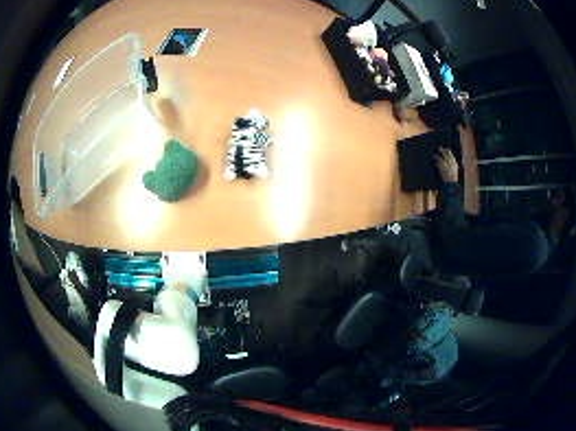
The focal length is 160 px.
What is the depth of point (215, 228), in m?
0.402
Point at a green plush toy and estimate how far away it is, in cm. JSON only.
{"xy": [171, 171], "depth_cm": 27.9}
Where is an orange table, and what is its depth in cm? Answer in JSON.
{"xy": [296, 184], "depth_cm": 51.2}
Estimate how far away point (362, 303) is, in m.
1.000
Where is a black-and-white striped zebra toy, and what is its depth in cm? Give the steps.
Position in the image: (248, 145)
Endpoints: (245, 178), (254, 112)
Size in pixels = √((254 - 245)² + (178 - 112)²) = 67 px
Actual size ≈ 16.1 cm
Distance from the camera = focal length × actual size / size in pixels = 160 × 16.1 / 67 = 38.4 cm
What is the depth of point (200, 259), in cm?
40.0
